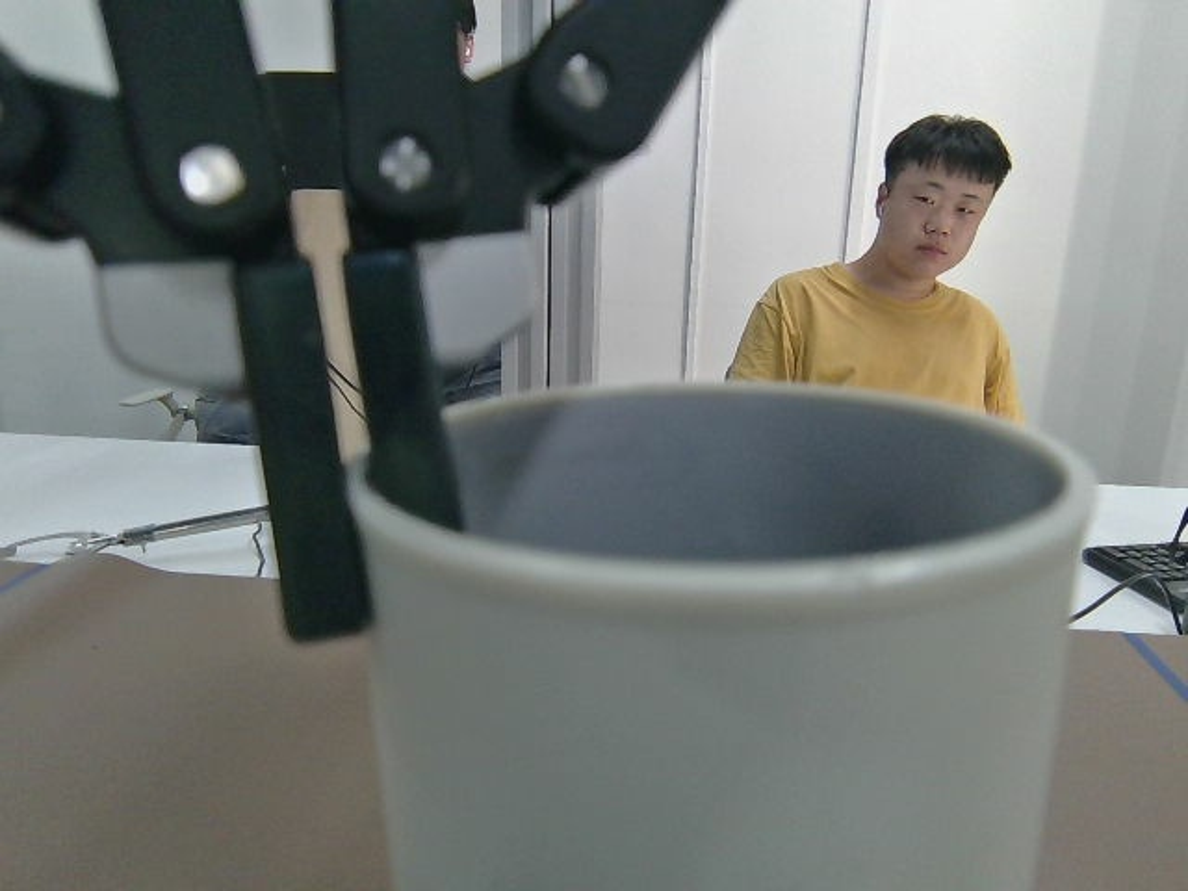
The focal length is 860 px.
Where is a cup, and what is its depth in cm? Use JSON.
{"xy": [732, 641], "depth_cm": 7.8}
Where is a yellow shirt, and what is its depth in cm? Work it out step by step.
Location: (819, 329)
Endpoints: (750, 315), (1009, 354)
Size in pixels = √((1009 - 750)² + (354 - 315)²) = 262 px
Real size ≈ 48.4 cm
Distance from the camera = focal length · real size / size in pixels = 860 · 48.4 / 262 = 158.9 cm
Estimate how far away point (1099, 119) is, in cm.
226.3
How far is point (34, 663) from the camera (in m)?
0.53
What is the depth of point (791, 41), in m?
2.25
